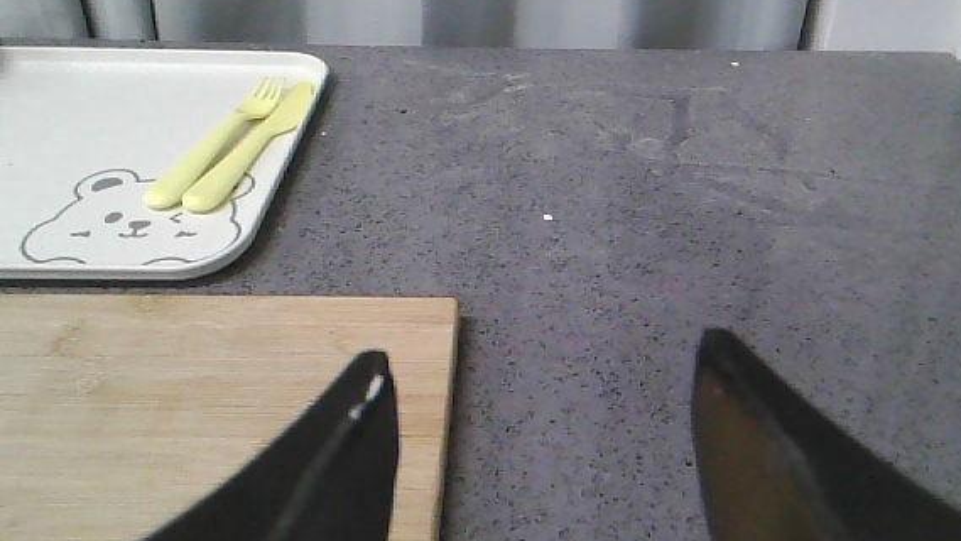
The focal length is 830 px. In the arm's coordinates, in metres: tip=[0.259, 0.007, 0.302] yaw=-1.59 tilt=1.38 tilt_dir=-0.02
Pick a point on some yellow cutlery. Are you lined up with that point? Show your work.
Yellow cutlery: at (220, 181)
Going straight down, the gripper lands: below the picture
Gap right in the picture ~ -0.194 m
Gap up in the picture ~ 0.338 m
Picture right, in the arm's axes = (cos(yaw), sin(yaw)) = (cos(-1.59), sin(-1.59)) = (-0.019, -1.000)
Picture up, in the arm's axes = (-sin(yaw), cos(yaw)) = (1.000, -0.019)
Move = gap right * picture right + gap up * picture up = -0.194 * (-0.019, -1.000) + 0.338 * (1.000, -0.019) = (0.342, 0.188) m
New position = tip + move = (0.259, 0.007) + (0.342, 0.188) = (0.601, 0.195) m
Distance to move = sqrt(0.342**2 + 0.188**2) = 0.390 m
Lined up (within 0.02 m)? 0.390 >= 0.02, so no
